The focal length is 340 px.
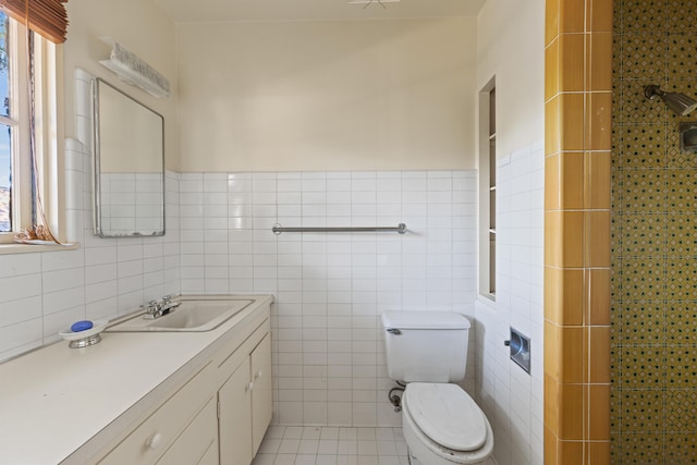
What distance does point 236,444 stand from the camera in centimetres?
148

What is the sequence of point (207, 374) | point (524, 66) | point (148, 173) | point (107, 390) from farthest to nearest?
point (148, 173), point (524, 66), point (207, 374), point (107, 390)

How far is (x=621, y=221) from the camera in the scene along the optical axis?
5.08 ft

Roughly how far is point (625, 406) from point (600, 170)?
3.88 feet

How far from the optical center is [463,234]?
2.10 meters

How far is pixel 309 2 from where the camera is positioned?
1.94 metres

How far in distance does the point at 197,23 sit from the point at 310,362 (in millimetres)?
2223

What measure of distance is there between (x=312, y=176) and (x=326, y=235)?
38cm

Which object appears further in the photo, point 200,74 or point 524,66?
point 200,74

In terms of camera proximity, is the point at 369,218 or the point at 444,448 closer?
the point at 444,448

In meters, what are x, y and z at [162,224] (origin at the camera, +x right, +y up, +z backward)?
(-1.07, 0.04, -1.96)

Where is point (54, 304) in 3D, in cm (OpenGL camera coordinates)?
(-109, -27, -127)

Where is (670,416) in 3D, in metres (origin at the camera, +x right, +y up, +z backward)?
(1.49, -0.85, -1.58)

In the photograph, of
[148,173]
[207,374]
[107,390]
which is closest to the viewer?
[107,390]

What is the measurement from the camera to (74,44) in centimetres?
140

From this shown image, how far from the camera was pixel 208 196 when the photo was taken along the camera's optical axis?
2152 mm

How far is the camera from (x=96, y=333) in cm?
125

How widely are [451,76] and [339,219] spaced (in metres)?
1.11

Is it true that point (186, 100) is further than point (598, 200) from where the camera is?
Yes

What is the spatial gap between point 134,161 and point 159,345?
1018 millimetres

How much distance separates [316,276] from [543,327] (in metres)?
1.25

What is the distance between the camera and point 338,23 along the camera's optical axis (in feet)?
6.84

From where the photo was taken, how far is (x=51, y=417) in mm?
744
